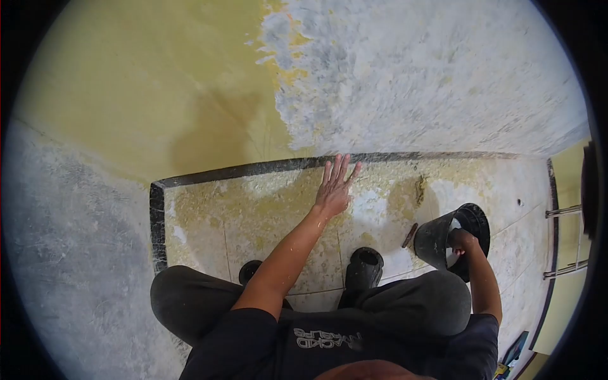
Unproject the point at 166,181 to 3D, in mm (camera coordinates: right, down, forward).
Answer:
(-521, -35, 627)

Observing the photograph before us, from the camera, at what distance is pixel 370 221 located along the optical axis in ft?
2.096

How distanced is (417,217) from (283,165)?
1.730 feet

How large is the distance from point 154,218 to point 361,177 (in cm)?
80.2

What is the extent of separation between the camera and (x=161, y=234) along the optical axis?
2.060ft

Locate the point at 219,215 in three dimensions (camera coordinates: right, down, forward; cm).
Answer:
(-29.6, 9.2, 66.4)

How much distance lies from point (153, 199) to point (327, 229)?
682 millimetres

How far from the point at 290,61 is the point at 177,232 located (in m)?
0.721

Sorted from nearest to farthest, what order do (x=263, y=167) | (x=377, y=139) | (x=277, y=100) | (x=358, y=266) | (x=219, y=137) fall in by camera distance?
(x=277, y=100)
(x=219, y=137)
(x=377, y=139)
(x=358, y=266)
(x=263, y=167)

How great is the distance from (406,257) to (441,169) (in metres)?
0.400

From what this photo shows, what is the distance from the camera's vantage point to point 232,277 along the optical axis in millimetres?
617

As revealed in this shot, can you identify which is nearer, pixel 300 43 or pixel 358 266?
pixel 300 43

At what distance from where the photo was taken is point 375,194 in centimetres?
65.6

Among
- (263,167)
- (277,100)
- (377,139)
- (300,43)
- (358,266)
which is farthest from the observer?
(263,167)

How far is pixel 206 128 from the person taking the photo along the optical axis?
358 mm

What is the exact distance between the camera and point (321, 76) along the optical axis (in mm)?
257

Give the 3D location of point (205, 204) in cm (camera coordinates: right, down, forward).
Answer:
(-35.7, 5.4, 67.1)

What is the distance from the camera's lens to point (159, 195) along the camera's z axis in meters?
0.651

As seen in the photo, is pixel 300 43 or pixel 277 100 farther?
pixel 277 100

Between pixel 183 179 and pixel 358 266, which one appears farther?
pixel 183 179

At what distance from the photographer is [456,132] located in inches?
16.84

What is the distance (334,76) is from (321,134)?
19.2 cm

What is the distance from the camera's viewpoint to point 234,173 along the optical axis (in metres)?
0.641
